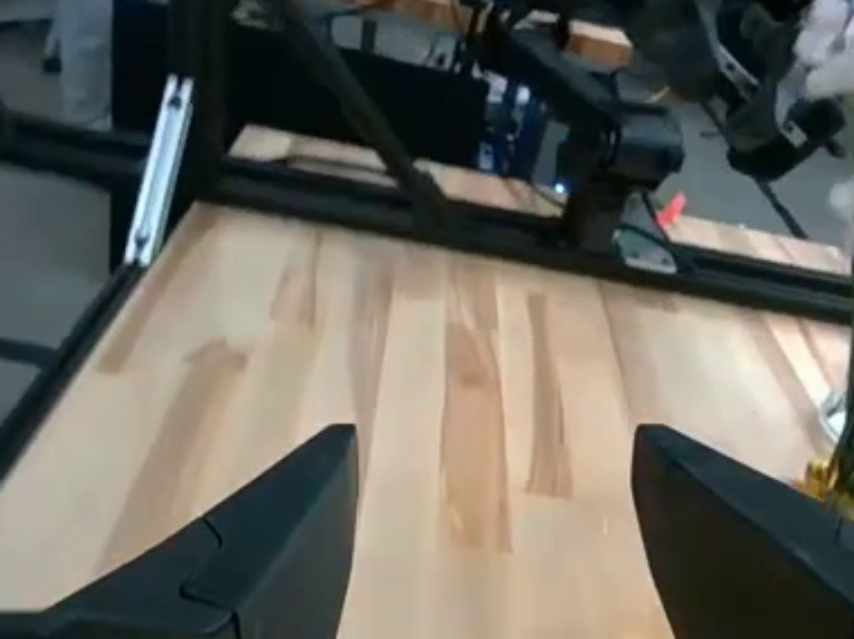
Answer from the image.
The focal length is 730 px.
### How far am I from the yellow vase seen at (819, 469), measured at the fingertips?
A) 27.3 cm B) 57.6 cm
A

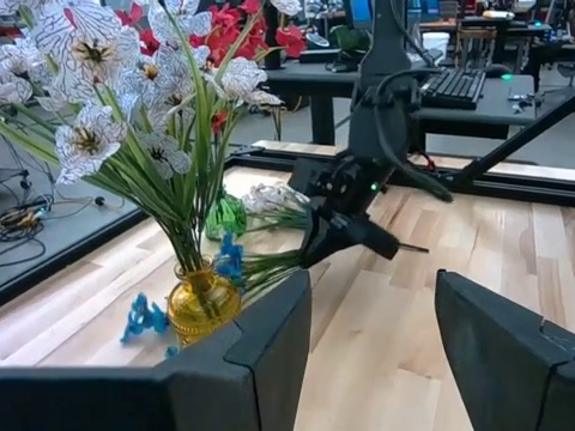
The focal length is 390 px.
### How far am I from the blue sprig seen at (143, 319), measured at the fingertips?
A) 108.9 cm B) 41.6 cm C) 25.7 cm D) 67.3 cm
B

